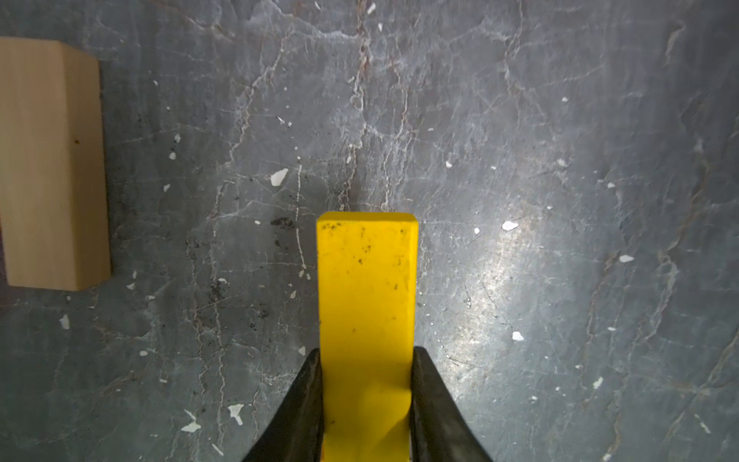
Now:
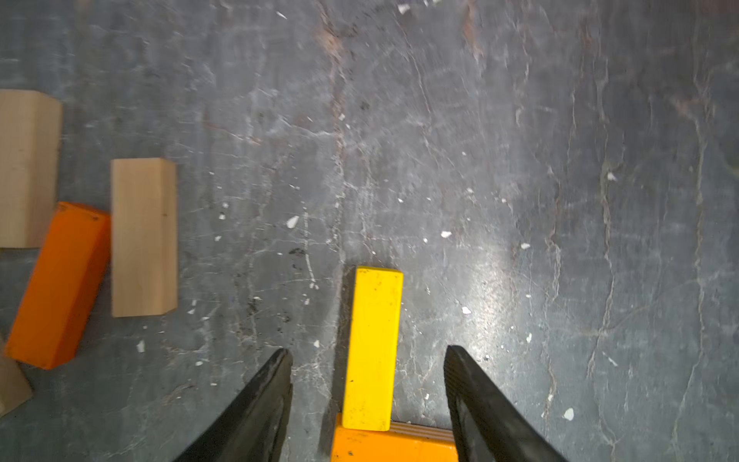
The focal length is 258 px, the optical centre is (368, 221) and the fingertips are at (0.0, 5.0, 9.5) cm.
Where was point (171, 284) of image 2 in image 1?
[100, 246]
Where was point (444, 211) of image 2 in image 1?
[514, 190]
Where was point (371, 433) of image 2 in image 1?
out of view
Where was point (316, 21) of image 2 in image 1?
out of view
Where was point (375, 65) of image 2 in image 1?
out of view
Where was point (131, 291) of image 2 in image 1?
[30, 250]
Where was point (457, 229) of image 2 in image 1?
[529, 220]
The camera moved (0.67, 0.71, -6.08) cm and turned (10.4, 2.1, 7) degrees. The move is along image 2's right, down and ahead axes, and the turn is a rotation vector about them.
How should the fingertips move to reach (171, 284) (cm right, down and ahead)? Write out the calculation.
Same point in image 1: (100, 246)
Lens distortion: small
Without the rotation = (100, 246) rotated by (-10.4, -2.1, -7) degrees = (74, 333)
Shift in x = 74 - 171 = -97 px
Pixels from centre = 74 - 368 = -294 px
Depth = (focal length × move right - pixels from centre × move ahead) / shift = (258 × 0.67 - (-294) × (-6.08)) / (-97) = (172.86 - 1787.52) / (-97) = -1614.66 / (-97) = 16.6 cm
Right of the camera ≈ -12.6 cm
Down from the camera ≈ 3.9 cm
From the fingertips = (right, down, depth) - fingertips = (-12.6, 3.9, 16.6) - (0.0, 5.0, 9.5) = (-12.6, -1.1, 7.1) cm
Between the fingers? no
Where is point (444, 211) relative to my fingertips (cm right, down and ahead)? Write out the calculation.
Same point in image 1: (514, 190)
Lens distortion: small
Without the rotation = (514, 190) rotated by (-10.4, -2.1, -7) degrees = (498, 221)
Shift in x = 498 - 444 = 54 px
Pixels from centre = 498 - 368 = 130 px
Depth = (focal length × move right - pixels from centre × move ahead) / shift = (258 × 0.67 - 130 × (-6.08)) / 54 = (172.86 - (-790.4)) / 54 = 963.26 / 54 = 17.8 cm
Right of the camera = (x - centre x) × depth / focal length = (444 - 368) × 17.8 / 258 = 5.2 cm
Down from the camera = (y - centre y) × depth / focal length = (211 - 221) × 17.8 / 258 = -0.7 cm
From the fingertips = (right, down, depth) - fingertips = (5.2, -0.7, 17.8) - (0.0, 5.0, 9.5) = (5.2, -5.7, 8.3) cm
Between the fingers? no
